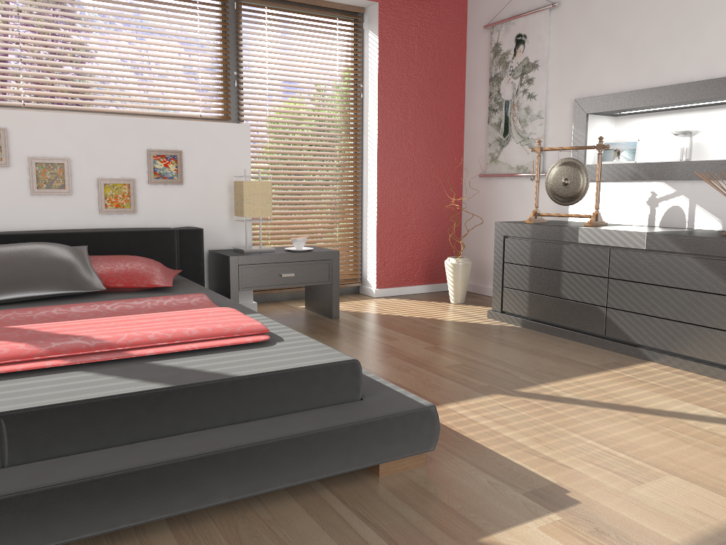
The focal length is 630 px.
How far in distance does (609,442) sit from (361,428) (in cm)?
88

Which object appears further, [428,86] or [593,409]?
[428,86]

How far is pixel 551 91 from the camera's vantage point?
13.6 feet

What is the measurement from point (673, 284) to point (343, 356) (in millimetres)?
1801

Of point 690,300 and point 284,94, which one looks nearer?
point 690,300

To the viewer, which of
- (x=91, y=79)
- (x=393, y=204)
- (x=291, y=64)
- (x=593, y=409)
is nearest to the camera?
(x=593, y=409)

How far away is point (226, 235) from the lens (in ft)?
13.0

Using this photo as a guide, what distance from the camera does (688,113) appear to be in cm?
361

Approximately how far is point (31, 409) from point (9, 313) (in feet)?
3.36

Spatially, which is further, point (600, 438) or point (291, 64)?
point (291, 64)

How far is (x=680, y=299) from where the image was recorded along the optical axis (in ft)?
9.36

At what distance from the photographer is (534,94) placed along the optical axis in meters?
4.25

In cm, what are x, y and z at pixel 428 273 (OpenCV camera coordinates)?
(51, 1, 492)

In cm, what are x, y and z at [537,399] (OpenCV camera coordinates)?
(67, 49, 244)

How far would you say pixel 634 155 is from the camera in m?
3.79

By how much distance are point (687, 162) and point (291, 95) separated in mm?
2529

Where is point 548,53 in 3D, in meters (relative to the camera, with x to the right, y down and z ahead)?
(1.22, -1.44, 4.15)

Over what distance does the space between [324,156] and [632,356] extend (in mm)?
2551

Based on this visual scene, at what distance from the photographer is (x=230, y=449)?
1508mm

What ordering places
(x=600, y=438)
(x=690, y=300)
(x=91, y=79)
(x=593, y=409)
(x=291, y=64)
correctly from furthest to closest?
(x=291, y=64) → (x=91, y=79) → (x=690, y=300) → (x=593, y=409) → (x=600, y=438)

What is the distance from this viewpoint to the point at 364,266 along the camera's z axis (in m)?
4.82

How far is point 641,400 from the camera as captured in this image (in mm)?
2428

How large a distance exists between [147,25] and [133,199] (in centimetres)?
110
